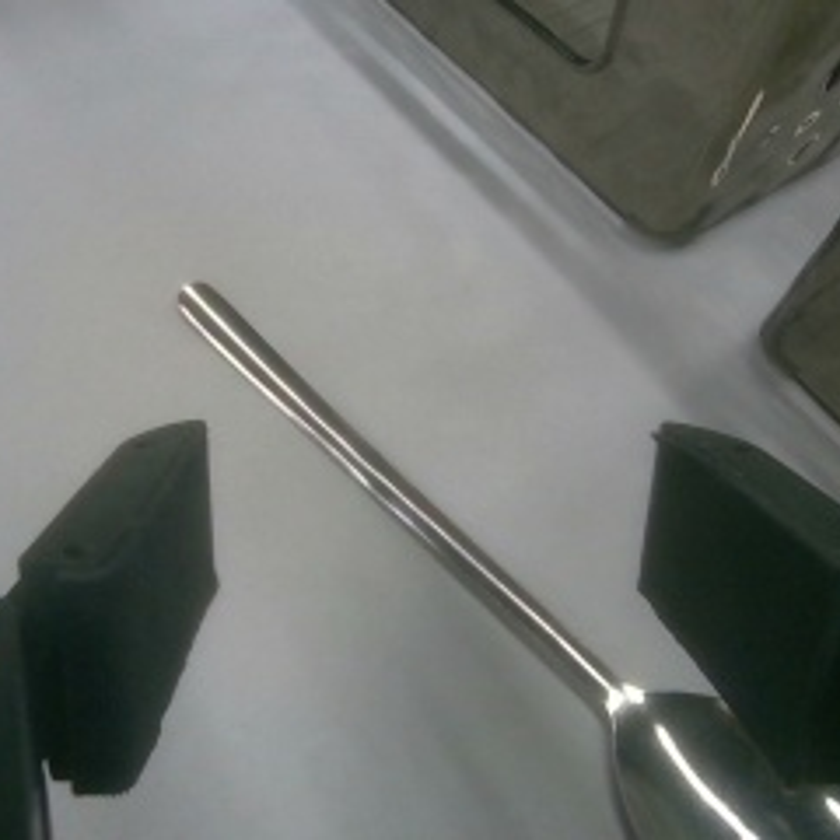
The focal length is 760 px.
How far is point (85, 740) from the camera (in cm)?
6.9
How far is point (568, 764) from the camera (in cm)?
13.8
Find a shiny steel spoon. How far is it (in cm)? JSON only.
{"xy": [701, 789], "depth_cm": 10.8}
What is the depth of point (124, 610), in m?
0.069
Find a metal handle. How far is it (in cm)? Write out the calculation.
Pixel: (208, 309)
Edges: (184, 290), (613, 703)
Span in pixels = √((613 - 184)² + (703 - 290)²) = 595 px
Physical span ≈ 13.4 cm
Depth = focal length · physical span / span in pixels = 760 · 13.4 / 595 = 17.1 cm
